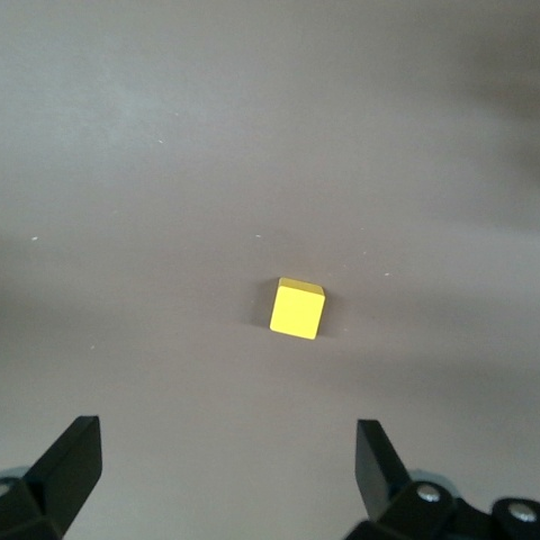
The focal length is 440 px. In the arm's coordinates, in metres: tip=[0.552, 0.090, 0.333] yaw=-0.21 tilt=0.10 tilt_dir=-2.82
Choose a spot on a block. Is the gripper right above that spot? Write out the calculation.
Block: pixel (299, 298)
Spot straight below the gripper: (274, 275)
Error right in the picture ~ 0.029 m
Error up in the picture ~ -0.019 m
Picture right, in the arm's axes = (cos(yaw), sin(yaw)) = (cos(-0.21), sin(-0.21)) = (0.978, -0.208)
Picture up, in the arm's axes = (-sin(yaw), cos(yaw)) = (0.208, 0.978)
Move = error right * picture right + error up * picture up = 0.029 * (0.978, -0.208) + (-0.019) * (0.208, 0.978) = (0.024, -0.025) m
New position = tip + move = (0.552, 0.090) + (0.024, -0.025) = (0.576, 0.065) m
Length of the move = sqrt(0.024**2 + (-0.025)**2) = 0.035 m
Lined up (within 0.02 m)? 0.035 >= 0.02, so no
